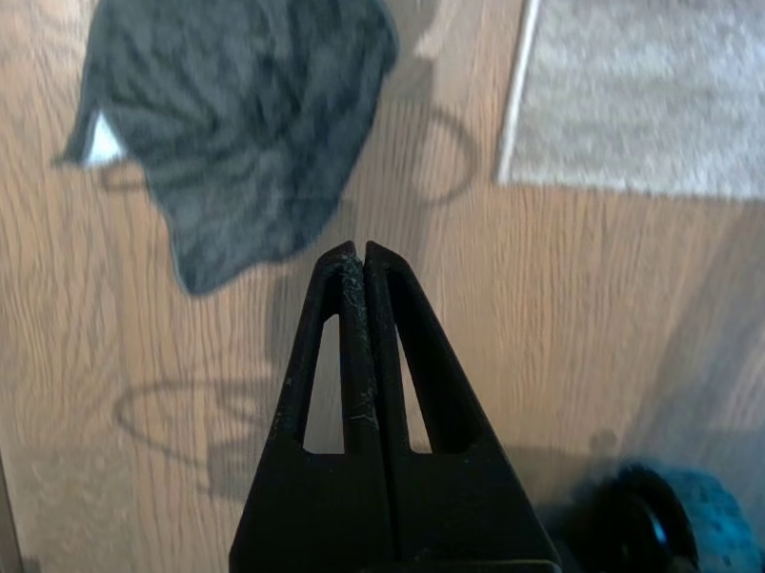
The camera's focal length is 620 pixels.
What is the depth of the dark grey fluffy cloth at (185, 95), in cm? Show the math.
Physical size ≈ 19.5 cm
Edges: (86, 62), (358, 153)
Size in pixels = √((358 − 86)² + (153 − 62)²) = 287 px
Distance from the camera = focal length × physical size / size in pixels = 620 × 19.5 / 287 = 42.1 cm
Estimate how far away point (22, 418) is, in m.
0.552
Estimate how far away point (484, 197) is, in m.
0.466
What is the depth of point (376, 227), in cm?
47.6
